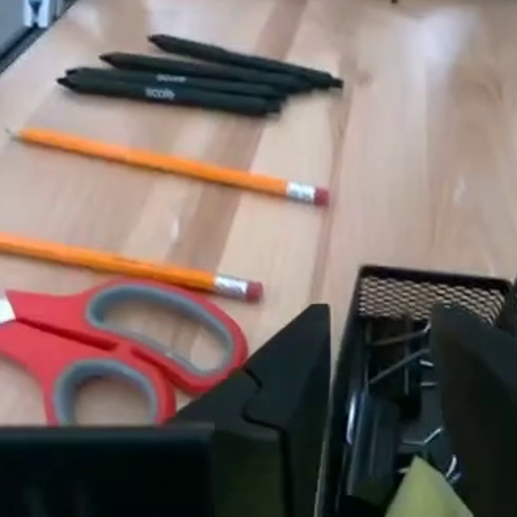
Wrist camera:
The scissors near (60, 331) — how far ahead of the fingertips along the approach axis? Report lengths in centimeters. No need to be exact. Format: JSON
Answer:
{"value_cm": 7}
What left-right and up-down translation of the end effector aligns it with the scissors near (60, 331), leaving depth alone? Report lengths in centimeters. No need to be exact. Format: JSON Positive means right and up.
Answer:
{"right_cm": -11, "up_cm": -4}
